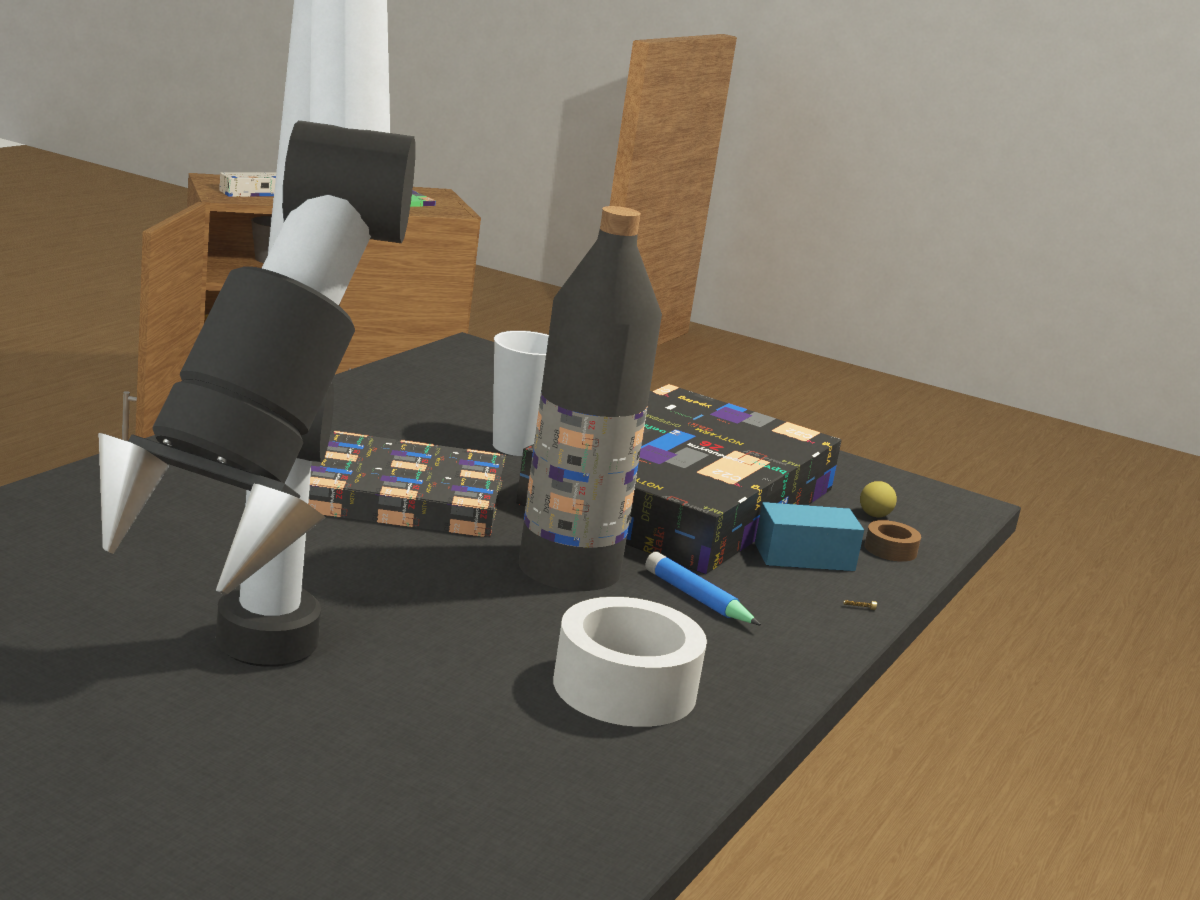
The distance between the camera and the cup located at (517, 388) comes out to 5.1 ft.
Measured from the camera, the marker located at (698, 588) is 4.3 ft away.
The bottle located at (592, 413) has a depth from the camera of 4.1 ft.
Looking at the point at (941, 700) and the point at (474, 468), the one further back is the point at (941, 700).
